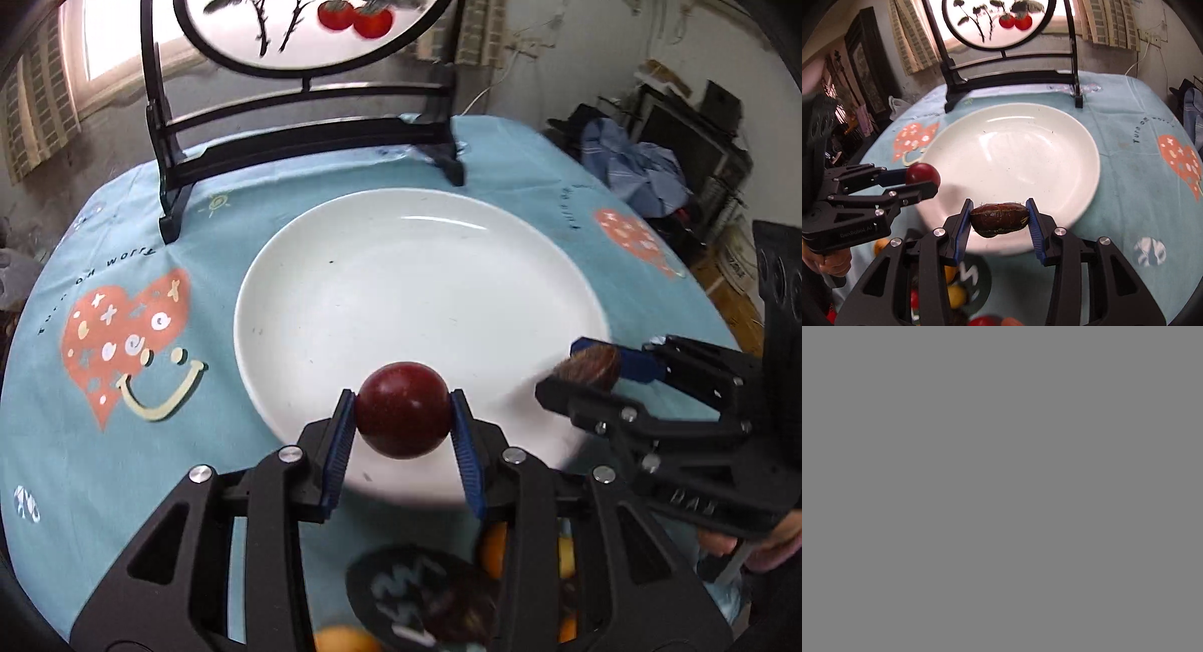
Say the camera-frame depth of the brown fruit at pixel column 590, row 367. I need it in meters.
About 0.127 meters from the camera.
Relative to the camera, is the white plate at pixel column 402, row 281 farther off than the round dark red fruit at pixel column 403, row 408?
Yes.
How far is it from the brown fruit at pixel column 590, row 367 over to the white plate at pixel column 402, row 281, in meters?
About 0.149 meters.
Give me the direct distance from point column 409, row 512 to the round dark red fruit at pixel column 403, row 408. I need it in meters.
I'd say 0.079 meters.
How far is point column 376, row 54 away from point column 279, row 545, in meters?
~0.372 meters
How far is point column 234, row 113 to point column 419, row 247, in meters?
Around 0.249 meters.
